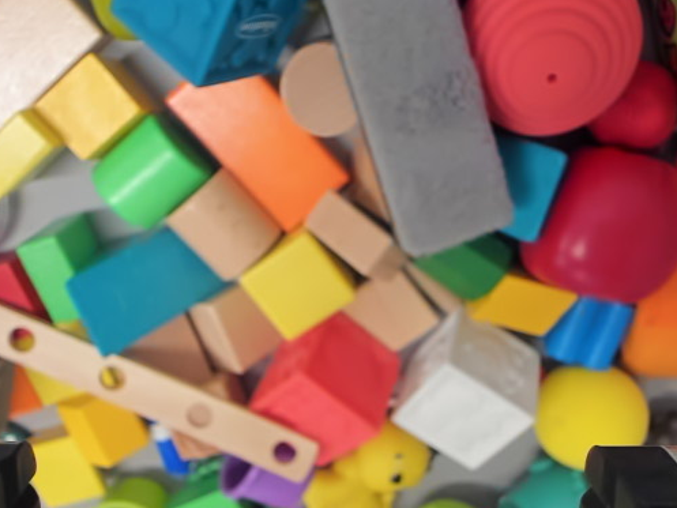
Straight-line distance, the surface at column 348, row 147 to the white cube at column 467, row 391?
14.2 cm

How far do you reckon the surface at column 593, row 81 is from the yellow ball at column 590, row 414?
17.8 cm

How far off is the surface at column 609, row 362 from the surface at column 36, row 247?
30.7 cm

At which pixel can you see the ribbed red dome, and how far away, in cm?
column 553, row 42, 28.7 cm

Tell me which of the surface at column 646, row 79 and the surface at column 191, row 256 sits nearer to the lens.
The surface at column 646, row 79

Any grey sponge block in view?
Yes

